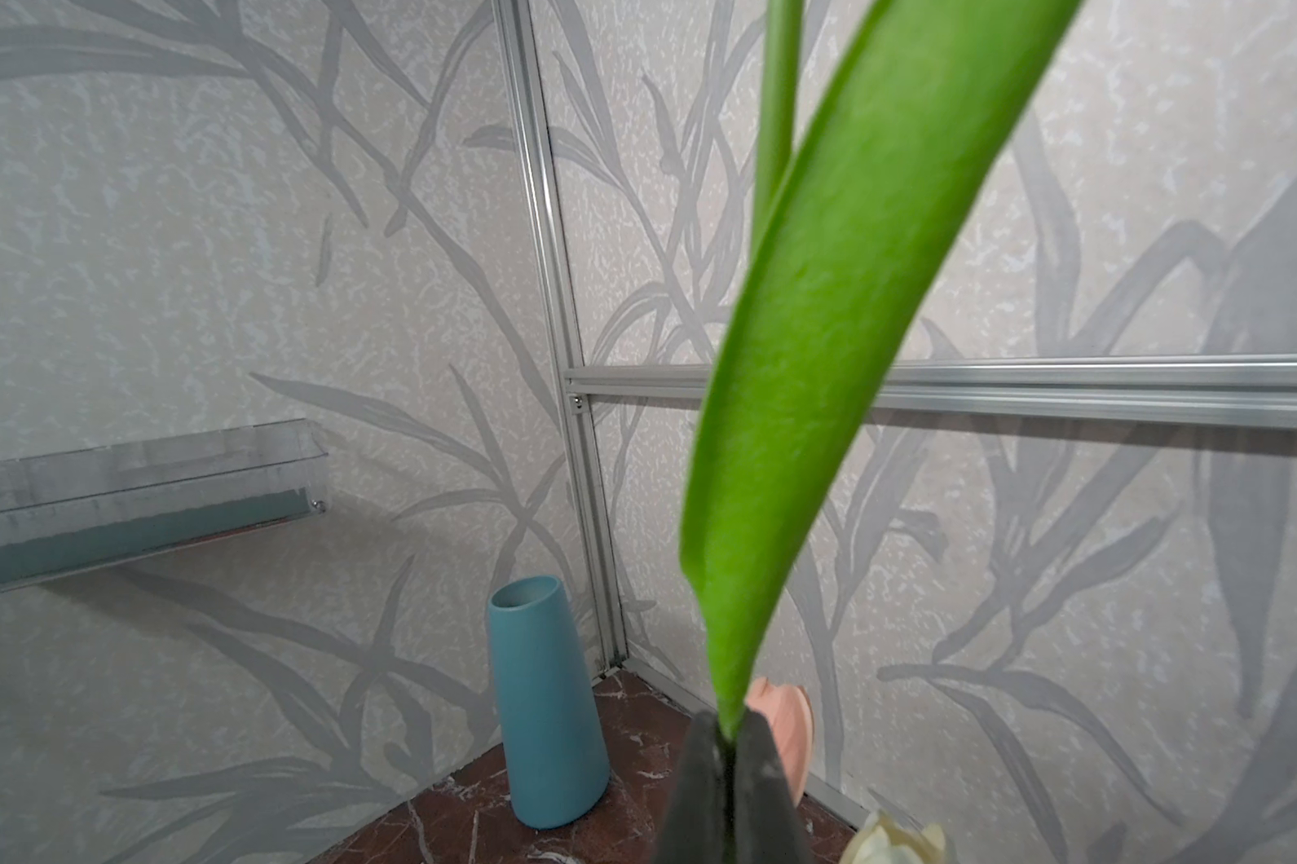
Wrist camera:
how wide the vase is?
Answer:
8.9 cm
